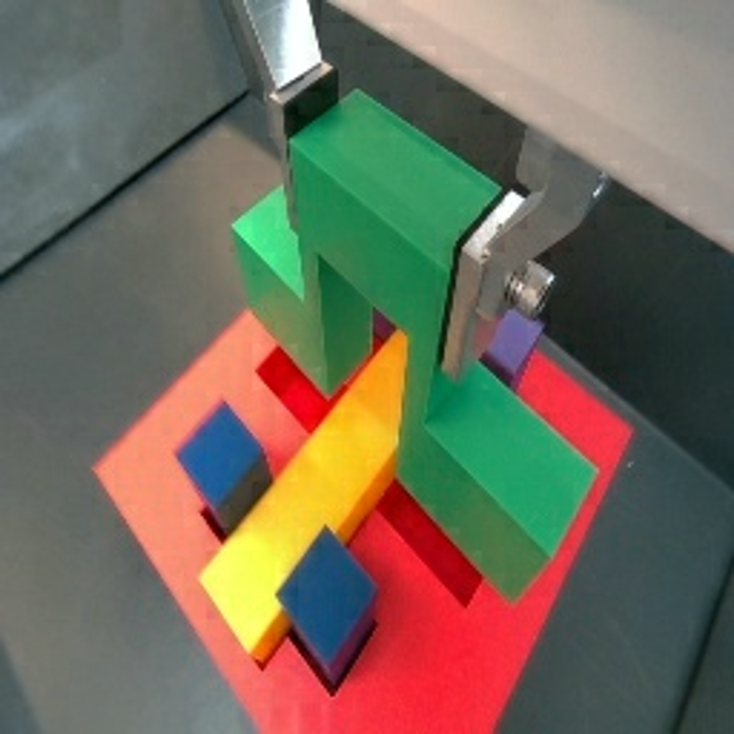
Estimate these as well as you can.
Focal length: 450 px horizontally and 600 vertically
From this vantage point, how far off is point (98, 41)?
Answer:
421 mm.
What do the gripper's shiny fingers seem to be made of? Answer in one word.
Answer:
Metal
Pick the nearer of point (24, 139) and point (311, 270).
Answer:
Point (311, 270).
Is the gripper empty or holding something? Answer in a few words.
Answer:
Holding something
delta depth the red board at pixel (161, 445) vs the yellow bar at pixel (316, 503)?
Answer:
44 mm.
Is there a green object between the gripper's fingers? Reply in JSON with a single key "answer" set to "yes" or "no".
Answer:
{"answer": "yes"}
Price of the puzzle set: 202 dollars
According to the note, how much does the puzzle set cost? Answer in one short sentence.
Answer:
The puzzle set costs 202 dollars.
